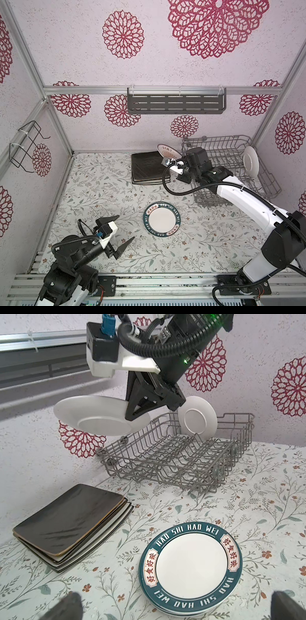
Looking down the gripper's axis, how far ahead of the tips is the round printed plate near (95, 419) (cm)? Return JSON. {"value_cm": 30.6}
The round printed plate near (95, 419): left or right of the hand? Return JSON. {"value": "left"}
